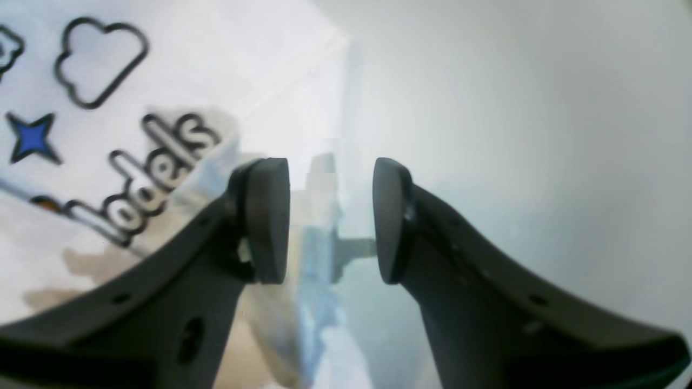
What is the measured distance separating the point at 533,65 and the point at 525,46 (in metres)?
0.013

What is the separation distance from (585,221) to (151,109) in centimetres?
29.3

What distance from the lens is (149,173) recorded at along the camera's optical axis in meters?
0.154

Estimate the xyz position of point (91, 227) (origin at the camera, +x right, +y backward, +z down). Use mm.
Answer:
(-133, -153, 17)

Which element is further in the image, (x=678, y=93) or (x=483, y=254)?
(x=678, y=93)

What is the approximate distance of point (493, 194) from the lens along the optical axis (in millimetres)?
197

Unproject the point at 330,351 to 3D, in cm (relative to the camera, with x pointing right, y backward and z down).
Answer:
(-1.2, -20.1, 10.7)

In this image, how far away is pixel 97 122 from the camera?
14.5 cm

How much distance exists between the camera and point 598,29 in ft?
0.618

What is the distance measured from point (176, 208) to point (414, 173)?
137 mm

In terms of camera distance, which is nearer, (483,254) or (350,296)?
(483,254)

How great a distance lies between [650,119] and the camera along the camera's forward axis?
8.39 inches

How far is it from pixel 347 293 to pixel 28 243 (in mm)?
173

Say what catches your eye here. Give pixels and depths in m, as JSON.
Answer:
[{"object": "blue star", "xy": [33, 138], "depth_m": 0.140}]

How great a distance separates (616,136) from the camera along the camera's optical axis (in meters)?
0.210

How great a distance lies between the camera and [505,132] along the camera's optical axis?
0.189 metres

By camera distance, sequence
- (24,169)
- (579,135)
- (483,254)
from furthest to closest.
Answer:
1. (579,135)
2. (24,169)
3. (483,254)

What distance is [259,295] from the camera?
17.9cm
